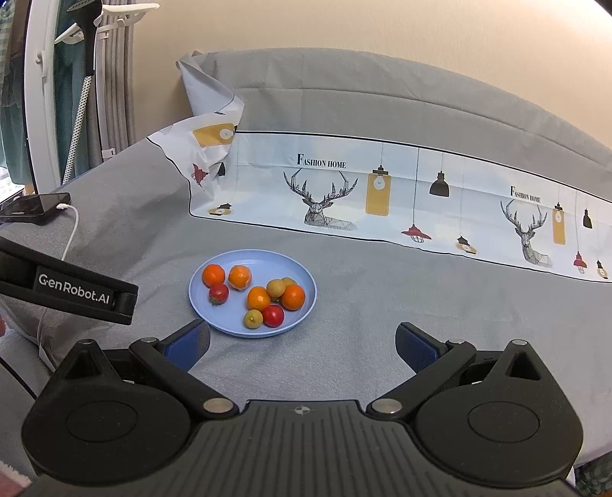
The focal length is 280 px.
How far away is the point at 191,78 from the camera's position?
65.1cm

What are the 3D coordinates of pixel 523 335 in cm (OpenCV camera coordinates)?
(39.6, 14.4, 38.9)

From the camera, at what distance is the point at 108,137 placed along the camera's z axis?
0.714m

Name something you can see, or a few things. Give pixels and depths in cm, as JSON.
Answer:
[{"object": "round light-blue plastic plate", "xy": [252, 258], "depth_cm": 50.7}]

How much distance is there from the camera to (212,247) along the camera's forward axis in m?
0.544

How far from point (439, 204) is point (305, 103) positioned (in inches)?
17.23

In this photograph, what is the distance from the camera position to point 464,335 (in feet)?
1.305

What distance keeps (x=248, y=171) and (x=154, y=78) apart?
61.1cm

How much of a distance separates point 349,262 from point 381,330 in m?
0.174

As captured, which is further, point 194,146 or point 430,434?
point 194,146

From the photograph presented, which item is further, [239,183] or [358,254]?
[239,183]

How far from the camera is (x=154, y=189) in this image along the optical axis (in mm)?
490

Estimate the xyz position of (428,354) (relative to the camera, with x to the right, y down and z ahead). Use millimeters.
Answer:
(47, 37, 96)

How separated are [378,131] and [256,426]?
735 mm

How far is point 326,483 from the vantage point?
0.036 meters

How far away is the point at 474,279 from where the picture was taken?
0.526 metres

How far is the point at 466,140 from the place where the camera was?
0.630 m

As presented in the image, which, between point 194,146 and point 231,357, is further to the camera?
point 194,146
